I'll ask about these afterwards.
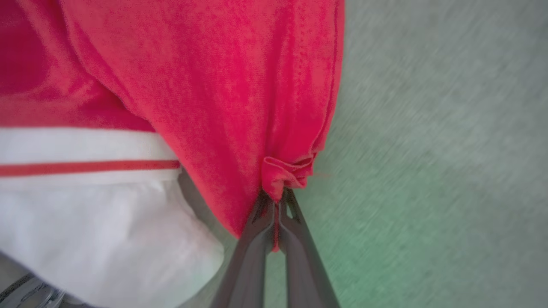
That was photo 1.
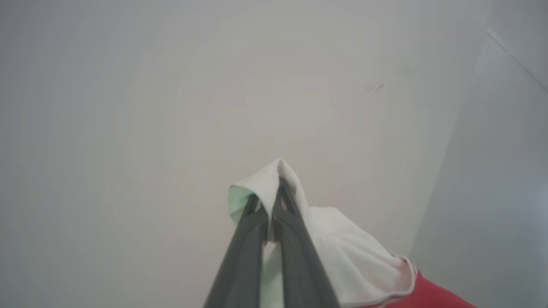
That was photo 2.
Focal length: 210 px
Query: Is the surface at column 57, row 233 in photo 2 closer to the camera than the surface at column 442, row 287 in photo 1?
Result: no
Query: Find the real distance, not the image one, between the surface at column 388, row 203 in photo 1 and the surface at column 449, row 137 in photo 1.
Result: ~50 mm
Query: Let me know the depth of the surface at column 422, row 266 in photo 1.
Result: ~127 mm
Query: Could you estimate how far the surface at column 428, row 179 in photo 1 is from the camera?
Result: ~118 mm
